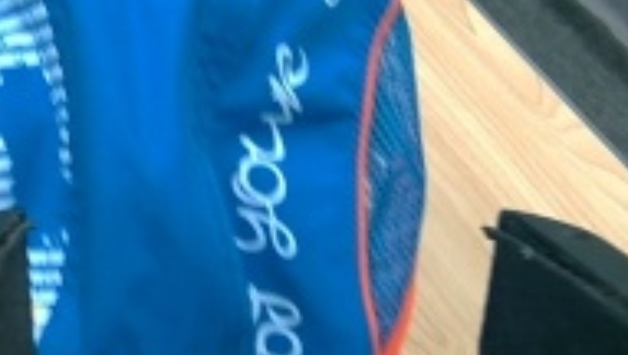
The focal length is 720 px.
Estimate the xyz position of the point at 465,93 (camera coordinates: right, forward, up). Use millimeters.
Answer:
(101, 521, 57)

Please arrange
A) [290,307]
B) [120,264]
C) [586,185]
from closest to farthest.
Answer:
[120,264]
[290,307]
[586,185]

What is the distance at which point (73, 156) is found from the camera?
0.134 m

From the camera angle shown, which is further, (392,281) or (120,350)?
(392,281)

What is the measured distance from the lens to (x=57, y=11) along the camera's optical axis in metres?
0.135

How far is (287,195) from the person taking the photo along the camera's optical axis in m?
0.162

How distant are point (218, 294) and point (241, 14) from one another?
2.33 inches

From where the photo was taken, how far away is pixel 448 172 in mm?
479

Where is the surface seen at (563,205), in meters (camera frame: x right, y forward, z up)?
(0.156, 0.486, -0.018)

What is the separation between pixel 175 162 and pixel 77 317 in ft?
0.117

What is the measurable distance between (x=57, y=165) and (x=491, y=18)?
56.79 inches

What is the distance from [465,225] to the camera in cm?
46.0

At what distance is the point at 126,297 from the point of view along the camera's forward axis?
0.431 ft

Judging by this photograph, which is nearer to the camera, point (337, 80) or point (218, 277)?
point (218, 277)

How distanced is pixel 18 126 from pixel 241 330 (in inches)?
2.47

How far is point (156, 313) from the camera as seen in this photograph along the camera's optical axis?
134mm

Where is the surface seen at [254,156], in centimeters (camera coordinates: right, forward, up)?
(-1.4, 15.9, 0.5)

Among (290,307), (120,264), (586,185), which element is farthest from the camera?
(586,185)

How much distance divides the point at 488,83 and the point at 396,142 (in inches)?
14.55

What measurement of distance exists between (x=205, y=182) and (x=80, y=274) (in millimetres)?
31

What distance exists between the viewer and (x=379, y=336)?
0.173m

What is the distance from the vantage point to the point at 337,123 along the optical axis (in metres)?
0.169

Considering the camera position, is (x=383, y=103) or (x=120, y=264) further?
(x=383, y=103)
